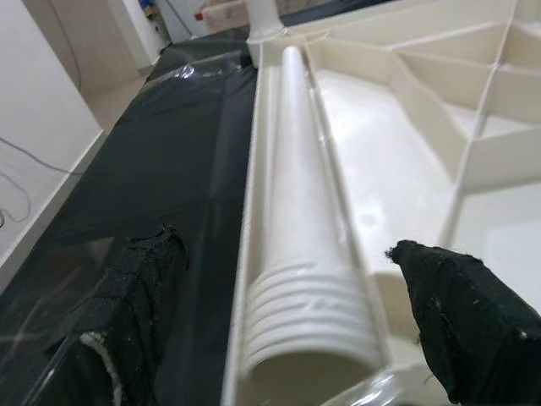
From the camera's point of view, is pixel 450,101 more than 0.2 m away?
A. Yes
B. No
A
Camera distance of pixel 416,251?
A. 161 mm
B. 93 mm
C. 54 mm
B
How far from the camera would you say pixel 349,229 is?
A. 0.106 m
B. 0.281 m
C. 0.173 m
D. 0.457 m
C
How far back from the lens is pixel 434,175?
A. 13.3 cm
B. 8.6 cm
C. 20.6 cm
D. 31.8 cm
C
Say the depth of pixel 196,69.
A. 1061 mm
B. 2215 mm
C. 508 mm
C
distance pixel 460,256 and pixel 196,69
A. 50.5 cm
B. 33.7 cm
A
